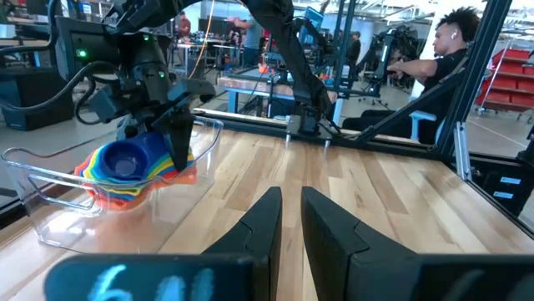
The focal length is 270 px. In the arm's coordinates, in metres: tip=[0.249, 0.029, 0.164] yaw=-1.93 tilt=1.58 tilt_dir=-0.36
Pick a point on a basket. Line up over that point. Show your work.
Basket: at (80, 225)
Where the gripper would land: below the image
Offset right in the image ≈ -0.238 m
Offset up in the image ≈ 0.196 m
Image right, in the arm's axes = (cos(yaw), sin(yaw)) = (cos(-1.93), sin(-1.93)) = (-0.352, -0.936)
Image up, in the arm's axes = (-sin(yaw), cos(yaw)) = (0.936, -0.352)
Move = offset right × image right + offset up × image up = -0.238 × (-0.352, -0.936) + 0.196 × (0.936, -0.352) = (0.267, 0.154) m
Goal = tip + move = (0.249, 0.029) + (0.267, 0.154) = (0.516, 0.183) m
Distance to move = √(0.267² + 0.154²) = 0.308 m
Already lined up (within 0.02 m)? 0.308 ≥ 0.02, so no
